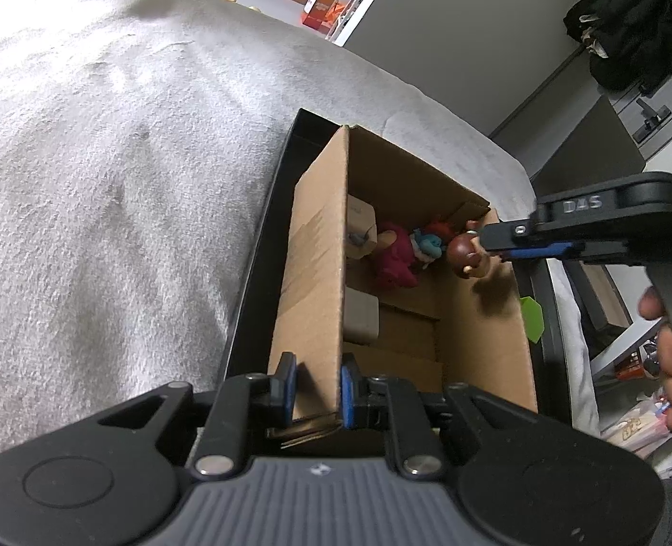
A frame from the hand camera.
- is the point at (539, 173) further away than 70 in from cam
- no
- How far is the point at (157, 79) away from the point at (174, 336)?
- 11.5 in
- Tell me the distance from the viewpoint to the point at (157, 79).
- 12.3 in
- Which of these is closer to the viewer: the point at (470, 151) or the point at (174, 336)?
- the point at (174, 336)
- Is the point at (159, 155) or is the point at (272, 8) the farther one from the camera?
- the point at (272, 8)
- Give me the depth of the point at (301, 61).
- 19.3 in
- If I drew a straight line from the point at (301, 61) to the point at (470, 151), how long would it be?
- 14.2 in
